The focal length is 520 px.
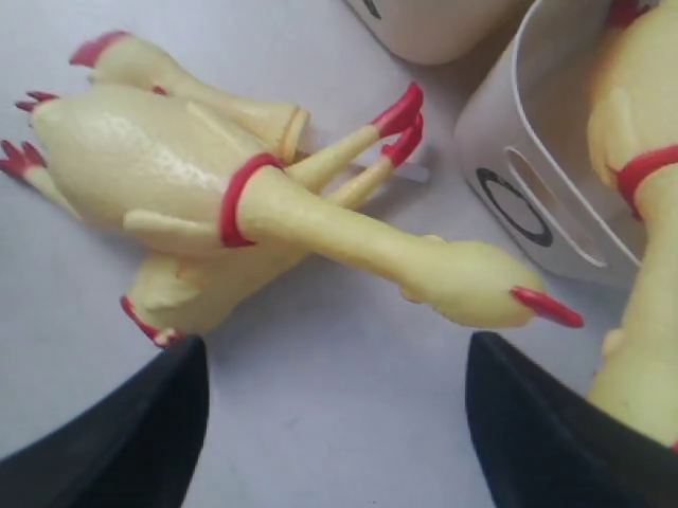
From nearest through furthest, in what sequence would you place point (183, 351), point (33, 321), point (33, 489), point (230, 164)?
1. point (33, 489)
2. point (183, 351)
3. point (230, 164)
4. point (33, 321)

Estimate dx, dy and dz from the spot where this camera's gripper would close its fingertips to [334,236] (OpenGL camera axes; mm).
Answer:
(-1, 31, -115)

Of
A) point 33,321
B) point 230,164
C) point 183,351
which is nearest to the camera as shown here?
point 183,351

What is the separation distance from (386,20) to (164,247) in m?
0.20

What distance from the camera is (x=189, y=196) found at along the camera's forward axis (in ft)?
0.81

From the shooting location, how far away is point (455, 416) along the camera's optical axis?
37.0 cm

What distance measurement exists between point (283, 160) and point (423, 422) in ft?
0.68

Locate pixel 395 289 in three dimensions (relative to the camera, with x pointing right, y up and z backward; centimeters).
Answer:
(4.2, -4.0, -37.3)

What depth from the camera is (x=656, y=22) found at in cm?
27.3

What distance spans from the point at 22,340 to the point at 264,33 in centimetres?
27.5

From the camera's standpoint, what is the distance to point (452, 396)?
0.37 m

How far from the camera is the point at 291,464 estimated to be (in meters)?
0.36

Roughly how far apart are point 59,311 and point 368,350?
216 mm

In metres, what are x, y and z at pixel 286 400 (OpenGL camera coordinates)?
(-0.036, -0.116, -0.366)

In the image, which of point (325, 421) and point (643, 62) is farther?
point (325, 421)

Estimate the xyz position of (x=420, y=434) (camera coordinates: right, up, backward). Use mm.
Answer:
(58, -141, -368)

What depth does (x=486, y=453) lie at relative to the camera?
0.351 feet

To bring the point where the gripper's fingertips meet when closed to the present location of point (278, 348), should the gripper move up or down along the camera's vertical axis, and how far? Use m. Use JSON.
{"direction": "down", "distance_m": 0.049}

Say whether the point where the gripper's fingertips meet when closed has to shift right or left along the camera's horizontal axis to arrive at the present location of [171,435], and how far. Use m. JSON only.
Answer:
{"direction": "left", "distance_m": 0.030}

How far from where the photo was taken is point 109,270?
1.207ft

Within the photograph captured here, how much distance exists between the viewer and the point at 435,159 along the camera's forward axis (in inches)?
14.98

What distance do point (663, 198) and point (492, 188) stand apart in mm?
116

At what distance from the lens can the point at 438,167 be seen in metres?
0.38

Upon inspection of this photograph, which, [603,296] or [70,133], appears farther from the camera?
[603,296]

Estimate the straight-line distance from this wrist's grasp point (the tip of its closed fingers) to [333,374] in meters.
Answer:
0.26

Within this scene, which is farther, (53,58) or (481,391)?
(53,58)

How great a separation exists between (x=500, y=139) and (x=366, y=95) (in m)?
0.14
